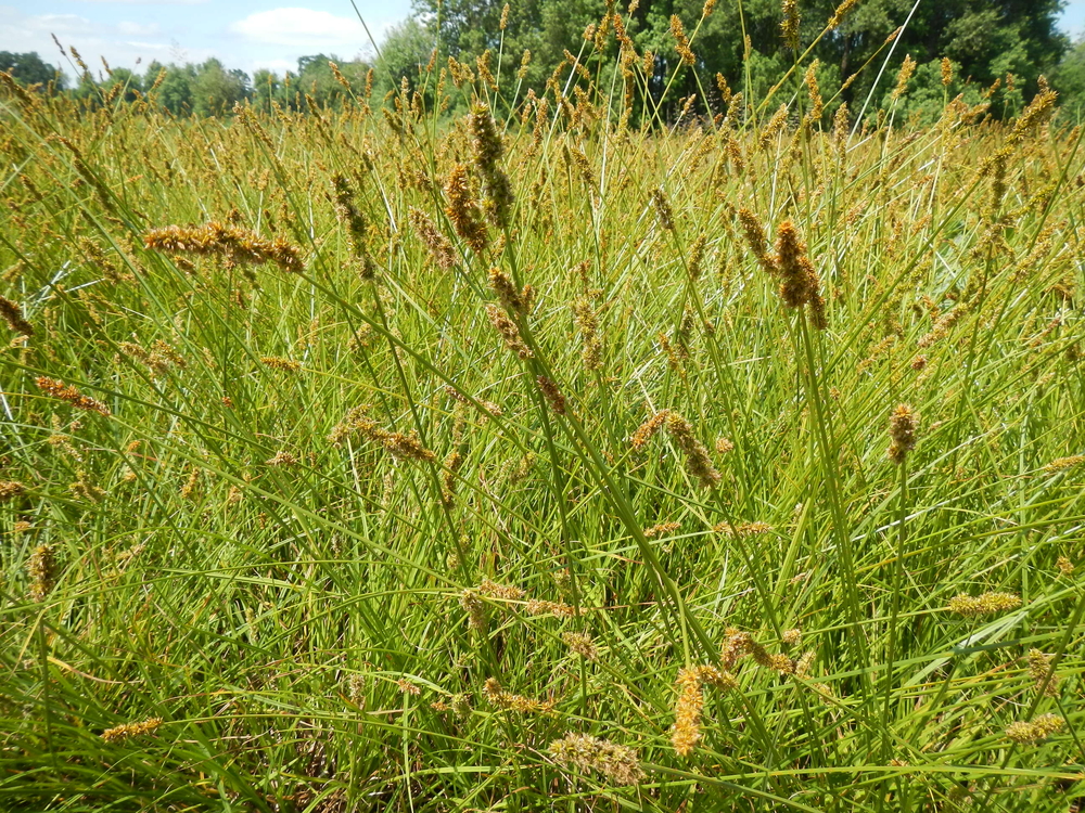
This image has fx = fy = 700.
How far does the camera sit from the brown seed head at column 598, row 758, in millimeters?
319 mm
